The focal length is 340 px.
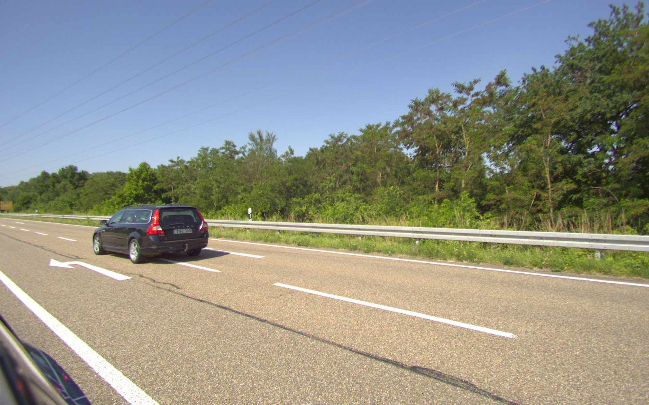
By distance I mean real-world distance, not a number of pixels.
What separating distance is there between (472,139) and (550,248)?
13406 millimetres

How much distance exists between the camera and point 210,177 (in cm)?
3396

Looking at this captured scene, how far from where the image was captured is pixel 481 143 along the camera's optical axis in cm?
1785

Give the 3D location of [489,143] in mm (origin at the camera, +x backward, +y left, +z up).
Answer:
(-16163, -8164, 2709)

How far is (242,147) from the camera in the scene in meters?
34.0

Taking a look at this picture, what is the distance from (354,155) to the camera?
823 inches

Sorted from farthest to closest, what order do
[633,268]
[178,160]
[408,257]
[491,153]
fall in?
[178,160] > [491,153] > [408,257] > [633,268]

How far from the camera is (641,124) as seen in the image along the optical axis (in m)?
14.1

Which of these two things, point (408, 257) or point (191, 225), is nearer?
point (191, 225)

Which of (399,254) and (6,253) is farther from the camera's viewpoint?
(6,253)

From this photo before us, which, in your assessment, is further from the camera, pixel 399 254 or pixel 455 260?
pixel 399 254

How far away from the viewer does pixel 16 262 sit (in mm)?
9417

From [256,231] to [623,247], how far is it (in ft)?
37.5

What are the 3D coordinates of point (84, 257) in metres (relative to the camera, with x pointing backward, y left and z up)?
(-10.08, 7.02, -1.64)

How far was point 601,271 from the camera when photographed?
6569mm

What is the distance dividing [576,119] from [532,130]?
7.23 feet

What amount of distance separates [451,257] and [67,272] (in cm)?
917

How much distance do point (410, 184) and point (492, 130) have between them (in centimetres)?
541

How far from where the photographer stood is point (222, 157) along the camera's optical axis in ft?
111

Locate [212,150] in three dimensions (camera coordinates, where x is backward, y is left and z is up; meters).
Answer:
(-35.49, 11.26, 5.20)

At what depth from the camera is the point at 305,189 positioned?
28882mm

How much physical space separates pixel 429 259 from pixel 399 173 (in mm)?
14180

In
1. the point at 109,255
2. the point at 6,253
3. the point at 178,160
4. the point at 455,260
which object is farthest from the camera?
the point at 178,160
